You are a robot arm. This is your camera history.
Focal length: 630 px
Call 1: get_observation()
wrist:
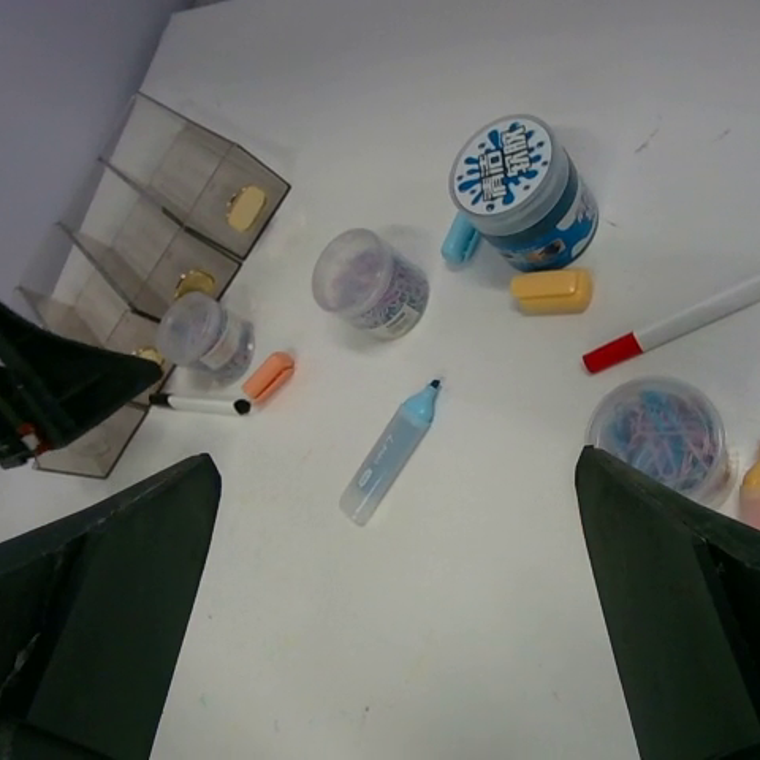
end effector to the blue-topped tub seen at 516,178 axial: 0.209 meters
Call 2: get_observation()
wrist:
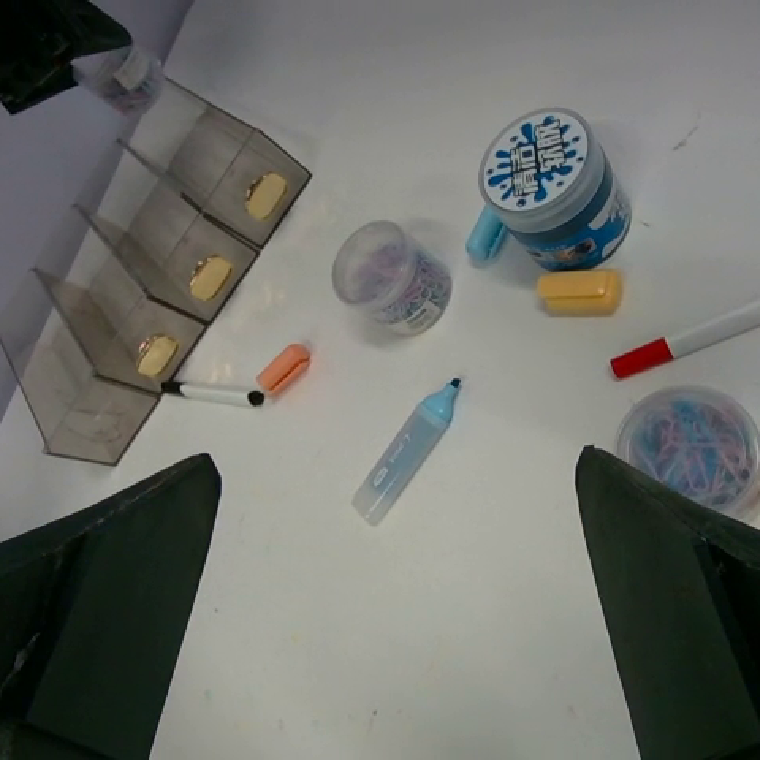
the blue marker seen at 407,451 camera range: 0.383 meters
